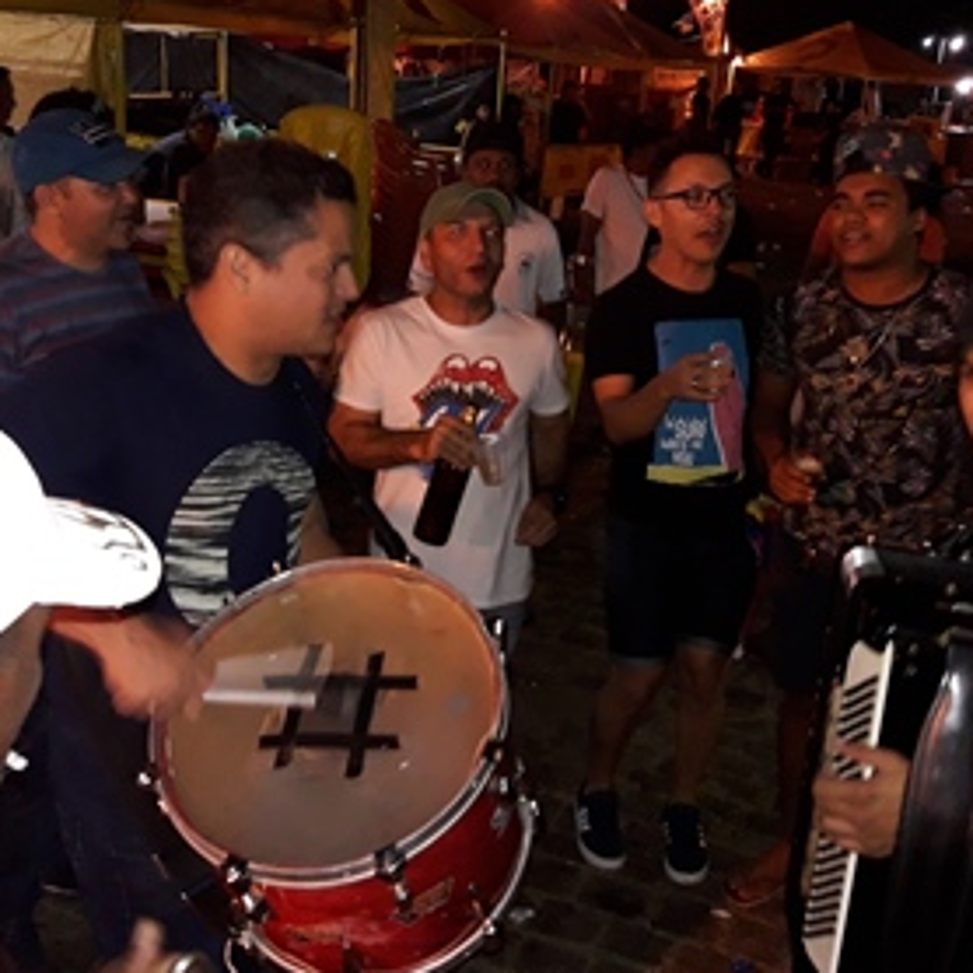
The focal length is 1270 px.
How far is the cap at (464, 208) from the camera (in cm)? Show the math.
Edges: (421, 215), (512, 206)
Actual span ≈ 20.3 cm
Span in pixels = √((512 - 421)² + (215 - 206)²) = 91 px
Distance = focal length · actual span / span in pixels = 1270 · 20.3 / 91 = 283.3 cm
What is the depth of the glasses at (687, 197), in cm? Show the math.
Edges: (649, 198), (736, 190)
Actual span ≈ 18.0 cm
Span in pixels = √((736 - 649)² + (198 - 190)²) = 87 px
Distance = focal length · actual span / span in pixels = 1270 · 18.0 / 87 = 262.8 cm
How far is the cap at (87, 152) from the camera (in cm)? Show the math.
Edges: (13, 170), (146, 154)
Actual span ≈ 25.1 cm
Span in pixels = √((146 - 13)² + (170 - 154)²) = 134 px
Distance = focal length · actual span / span in pixels = 1270 · 25.1 / 134 = 237.9 cm
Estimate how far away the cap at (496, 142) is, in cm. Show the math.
Edges: (464, 143), (522, 143)
Actual span ≈ 17.8 cm
Span in pixels = 522 - 464 = 58 px
Distance = focal length · actual span / span in pixels = 1270 · 17.8 / 58 = 389.8 cm
